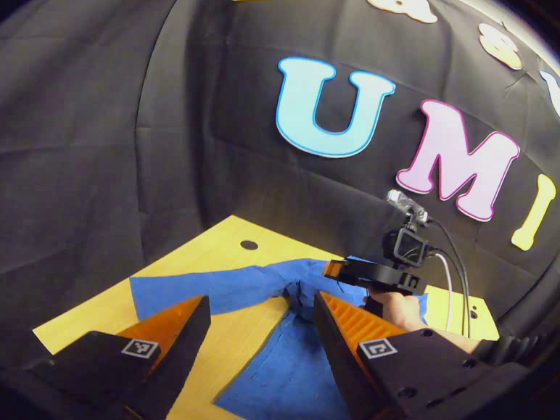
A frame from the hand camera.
From this vantage point, how far off is the jacket seen at 290,370, in millimetres? Just the number.
306
If you measured from the camera, would pixel 437,291 or the outstretched sleeve seen at 204,289 be closer?
outstretched sleeve seen at 204,289
Camera-to-pixel 83,195 range, in millimetres? Just the number.
534
At what distance from the camera does pixel 191,151 appear, in millimetres? Just the number.
760
Estimate the camera's range to pixel 102,115. Measure in millimetres. Just the number.
503
